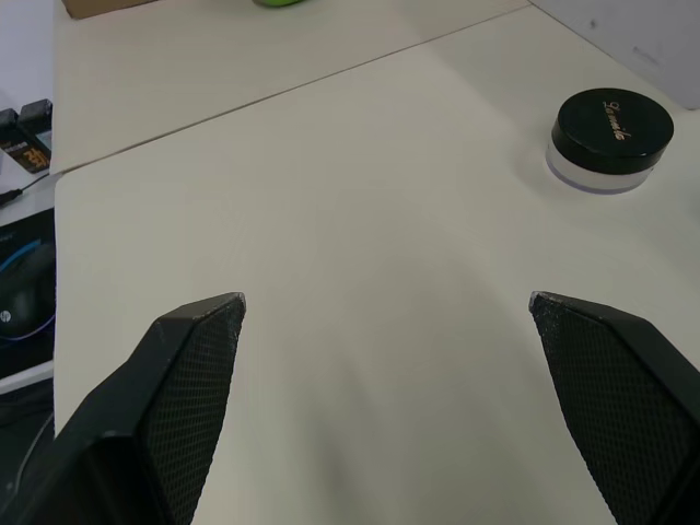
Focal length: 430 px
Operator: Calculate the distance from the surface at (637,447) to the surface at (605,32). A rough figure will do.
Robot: Approximately 299 millimeters.
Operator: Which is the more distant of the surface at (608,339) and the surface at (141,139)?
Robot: The surface at (141,139).
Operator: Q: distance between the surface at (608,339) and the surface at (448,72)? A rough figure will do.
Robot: Approximately 263 millimeters.
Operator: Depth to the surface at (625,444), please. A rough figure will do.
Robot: Approximately 68 millimeters.
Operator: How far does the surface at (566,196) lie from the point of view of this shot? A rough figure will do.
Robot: Approximately 219 millimeters.
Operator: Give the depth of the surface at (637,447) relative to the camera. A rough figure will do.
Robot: Approximately 66 millimeters.
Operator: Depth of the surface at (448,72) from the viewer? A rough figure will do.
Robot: Approximately 294 millimeters.
